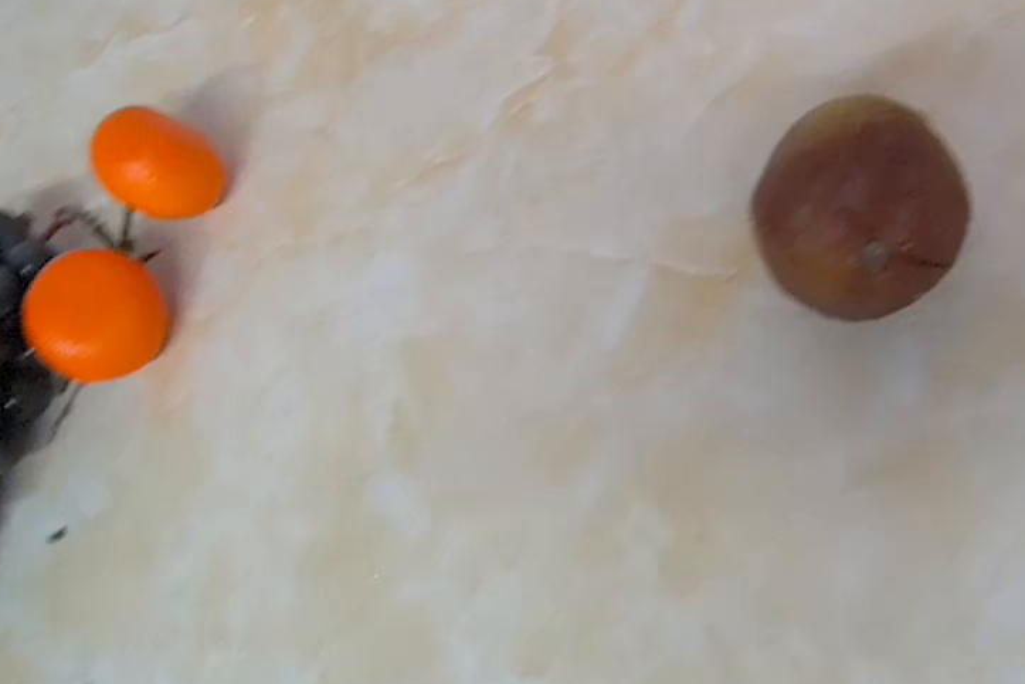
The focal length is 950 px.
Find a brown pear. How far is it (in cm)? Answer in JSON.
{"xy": [859, 209], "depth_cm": 22.0}
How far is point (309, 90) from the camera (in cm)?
35.5
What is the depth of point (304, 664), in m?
0.287
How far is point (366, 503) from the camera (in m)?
0.295
